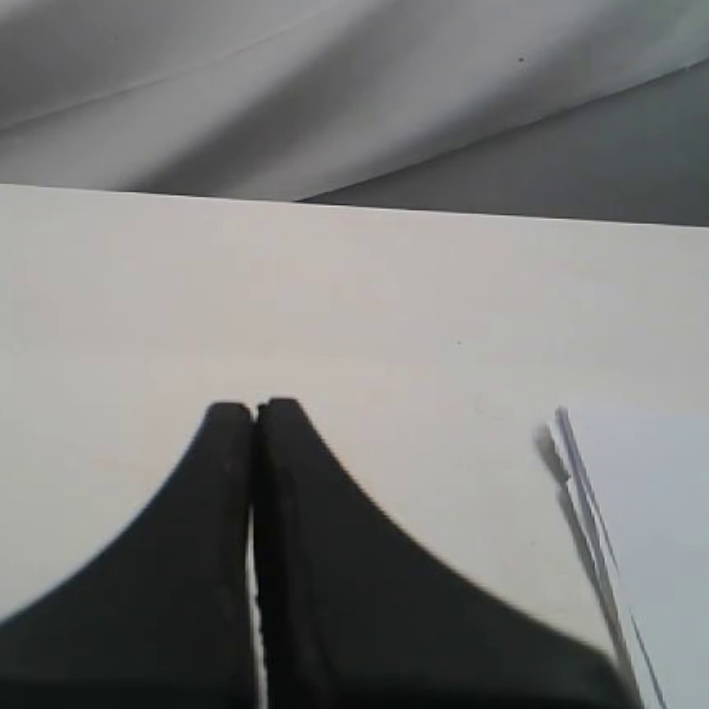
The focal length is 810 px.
Please say distance from gripper finger tip until the paper @ x=698, y=544.
Answer: The fingertips are 29.7 centimeters from the paper @ x=698, y=544.
